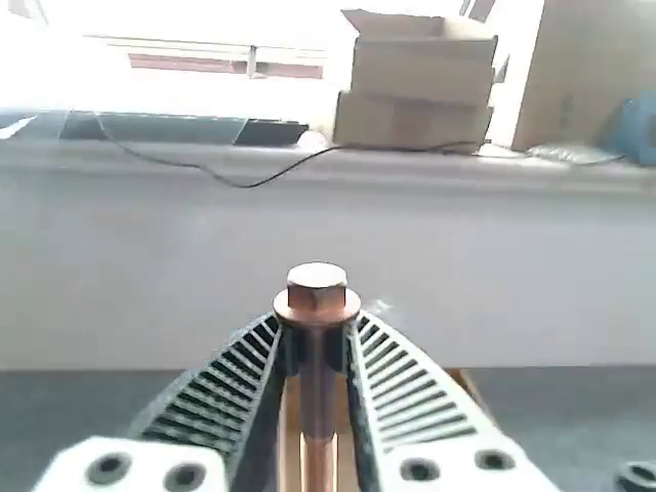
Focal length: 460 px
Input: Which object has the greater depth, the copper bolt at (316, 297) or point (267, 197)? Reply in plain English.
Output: It would be point (267, 197).
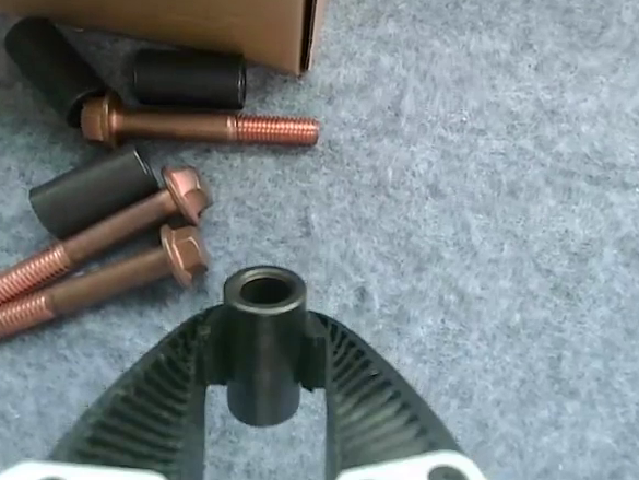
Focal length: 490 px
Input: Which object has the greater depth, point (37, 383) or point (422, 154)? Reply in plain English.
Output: It would be point (422, 154).
